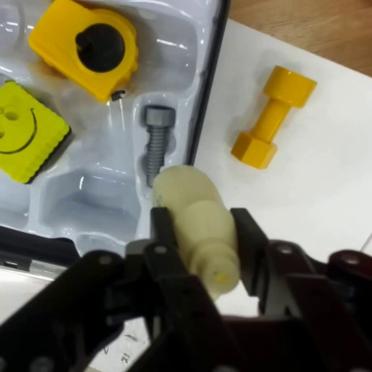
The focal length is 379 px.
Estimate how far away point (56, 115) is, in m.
0.241
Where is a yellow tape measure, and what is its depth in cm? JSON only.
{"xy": [66, 41], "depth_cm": 23.6}
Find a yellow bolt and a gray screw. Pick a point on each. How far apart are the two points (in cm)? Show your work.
Yellow bolt: pixel (271, 122), depth ≈ 26.1 cm
Gray screw: pixel (157, 139), depth ≈ 24.2 cm
Offset in the image plane ≈ 8.0 cm
Depth offset = 26.1 − 24.2 = 1.9 cm
Distance = √(offset in the image plane² + depth offset²) = √(8.0² + 1.9²) = 8.2 cm
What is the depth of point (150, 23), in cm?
23.7
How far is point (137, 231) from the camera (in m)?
0.271
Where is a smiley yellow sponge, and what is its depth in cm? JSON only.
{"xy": [20, 131], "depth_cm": 24.2}
